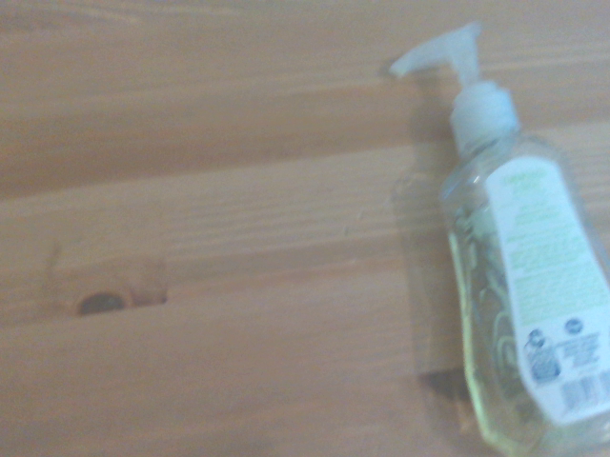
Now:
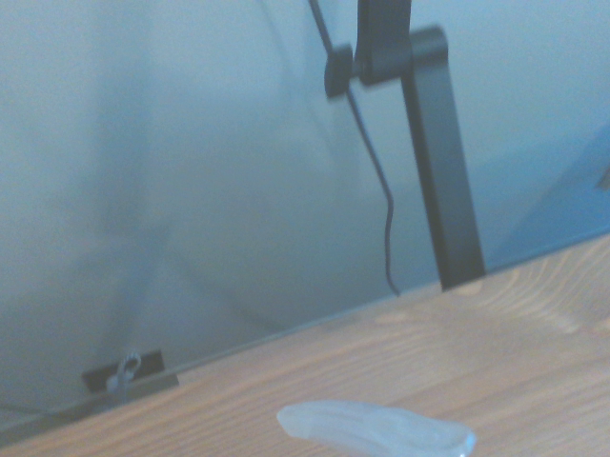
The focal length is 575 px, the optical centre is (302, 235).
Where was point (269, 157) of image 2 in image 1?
out of view
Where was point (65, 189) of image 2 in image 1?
out of view
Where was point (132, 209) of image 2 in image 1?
out of view
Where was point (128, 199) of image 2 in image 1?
out of view
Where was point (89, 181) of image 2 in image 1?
out of view
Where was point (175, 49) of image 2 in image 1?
out of view
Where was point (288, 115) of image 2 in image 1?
out of view
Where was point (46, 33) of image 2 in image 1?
out of view
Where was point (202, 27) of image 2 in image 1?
out of view
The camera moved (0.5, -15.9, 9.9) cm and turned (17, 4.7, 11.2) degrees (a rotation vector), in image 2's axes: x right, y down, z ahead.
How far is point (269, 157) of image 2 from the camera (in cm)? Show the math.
Match in image 1: out of view, so can't triangulate
Depth ≈ 68.0 cm
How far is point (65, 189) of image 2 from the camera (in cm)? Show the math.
Match in image 1: out of view, so can't triangulate
Depth ≈ 61.0 cm
